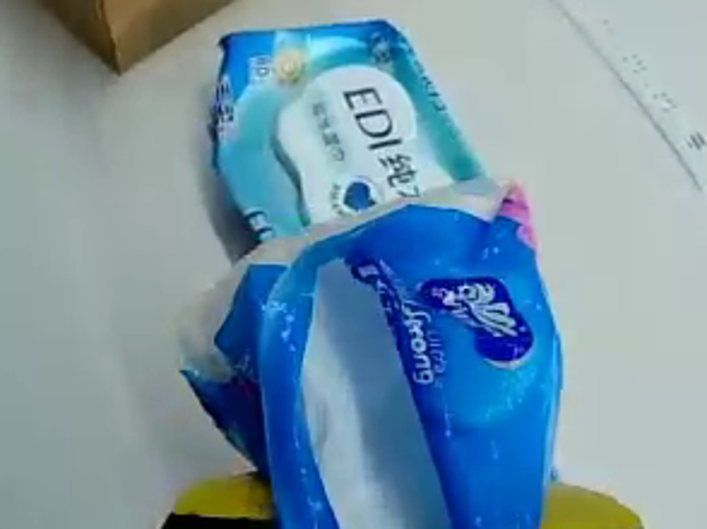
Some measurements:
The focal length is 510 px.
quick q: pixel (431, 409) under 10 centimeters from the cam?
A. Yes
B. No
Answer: A
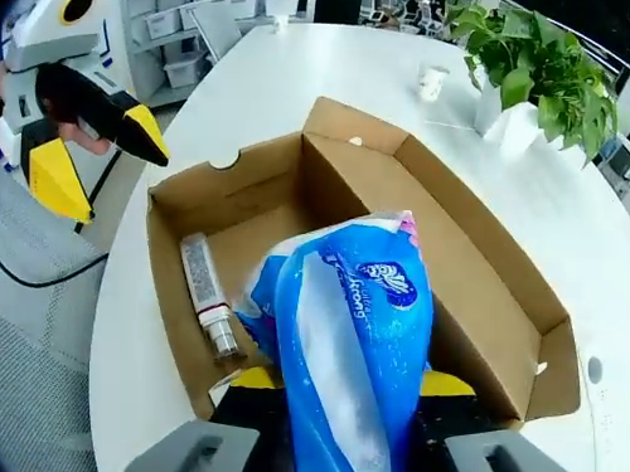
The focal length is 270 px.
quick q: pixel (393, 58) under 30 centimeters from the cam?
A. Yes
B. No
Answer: B
